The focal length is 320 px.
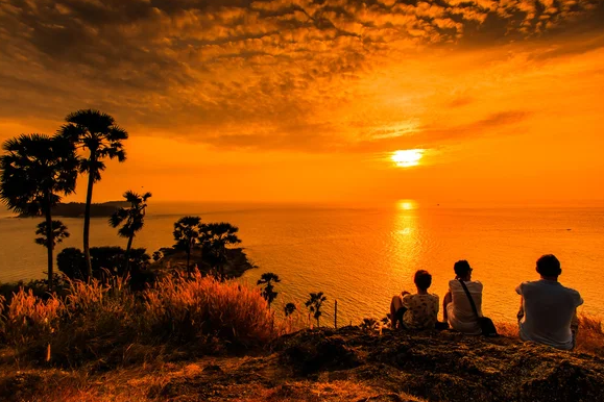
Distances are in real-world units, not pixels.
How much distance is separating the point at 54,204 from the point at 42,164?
2932 millimetres

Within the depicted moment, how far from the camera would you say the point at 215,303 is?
5.69m

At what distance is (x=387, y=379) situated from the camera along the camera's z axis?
3.36 m

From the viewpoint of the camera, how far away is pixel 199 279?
260 inches

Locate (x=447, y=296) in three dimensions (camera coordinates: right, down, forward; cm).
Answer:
(265, 175, 579)

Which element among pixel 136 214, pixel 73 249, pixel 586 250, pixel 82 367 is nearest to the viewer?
pixel 82 367

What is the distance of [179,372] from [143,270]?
4793cm

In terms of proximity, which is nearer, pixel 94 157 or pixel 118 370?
pixel 118 370

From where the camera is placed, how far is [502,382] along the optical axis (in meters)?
2.92

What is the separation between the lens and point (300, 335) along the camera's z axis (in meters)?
4.55

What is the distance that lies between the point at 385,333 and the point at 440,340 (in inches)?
31.1

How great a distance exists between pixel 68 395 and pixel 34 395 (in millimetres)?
412

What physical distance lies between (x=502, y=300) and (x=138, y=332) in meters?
46.7

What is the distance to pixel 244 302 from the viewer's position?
5810 millimetres

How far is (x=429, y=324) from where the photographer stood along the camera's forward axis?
524 centimetres

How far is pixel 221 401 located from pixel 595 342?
693 cm

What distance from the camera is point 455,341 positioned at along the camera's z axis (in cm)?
421

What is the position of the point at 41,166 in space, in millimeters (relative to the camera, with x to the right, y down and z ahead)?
(-17748, -2339, 22074)

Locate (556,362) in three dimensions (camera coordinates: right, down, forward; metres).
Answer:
(2.36, 1.51, 2.92)

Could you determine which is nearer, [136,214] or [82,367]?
[82,367]

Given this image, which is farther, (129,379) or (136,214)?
(136,214)

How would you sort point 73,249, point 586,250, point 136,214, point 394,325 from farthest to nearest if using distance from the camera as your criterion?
point 586,250 → point 73,249 → point 136,214 → point 394,325

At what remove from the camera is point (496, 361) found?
3.31 metres
